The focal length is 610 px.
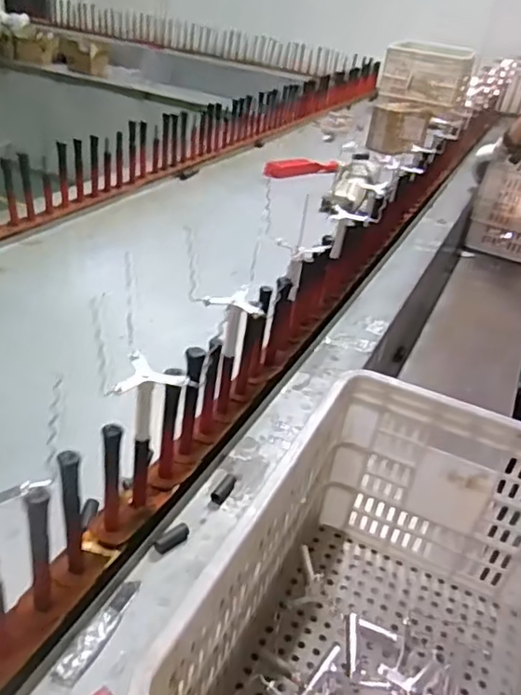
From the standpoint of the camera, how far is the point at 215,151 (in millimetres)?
2108

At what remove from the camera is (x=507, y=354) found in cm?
164.4

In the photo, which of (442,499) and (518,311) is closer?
(442,499)

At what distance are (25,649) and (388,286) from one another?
1.096m

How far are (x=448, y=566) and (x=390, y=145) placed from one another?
2180 mm

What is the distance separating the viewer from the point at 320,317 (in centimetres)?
117.0

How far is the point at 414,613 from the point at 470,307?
3.931ft

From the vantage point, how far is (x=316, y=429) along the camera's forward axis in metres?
0.710

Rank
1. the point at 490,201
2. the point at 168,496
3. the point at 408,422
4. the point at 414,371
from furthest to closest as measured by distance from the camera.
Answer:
the point at 490,201, the point at 414,371, the point at 408,422, the point at 168,496

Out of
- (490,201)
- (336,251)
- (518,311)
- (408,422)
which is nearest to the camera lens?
(408,422)

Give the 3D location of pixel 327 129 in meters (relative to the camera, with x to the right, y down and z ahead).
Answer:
(0.297, -0.963, 2.821)

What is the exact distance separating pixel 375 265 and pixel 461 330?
1.264 feet

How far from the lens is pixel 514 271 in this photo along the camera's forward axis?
2.258 m

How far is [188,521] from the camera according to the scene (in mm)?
705

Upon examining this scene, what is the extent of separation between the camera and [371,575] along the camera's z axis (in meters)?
0.887

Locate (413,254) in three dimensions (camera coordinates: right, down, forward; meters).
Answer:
(0.391, -0.235, 1.604)

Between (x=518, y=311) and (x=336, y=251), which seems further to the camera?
(x=518, y=311)

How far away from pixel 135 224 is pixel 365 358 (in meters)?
0.695

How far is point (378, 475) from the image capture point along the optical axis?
879mm

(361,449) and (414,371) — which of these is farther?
(414,371)

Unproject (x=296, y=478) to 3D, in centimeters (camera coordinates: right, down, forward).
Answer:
(4.1, 14.9, 68.8)

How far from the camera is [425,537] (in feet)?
2.942
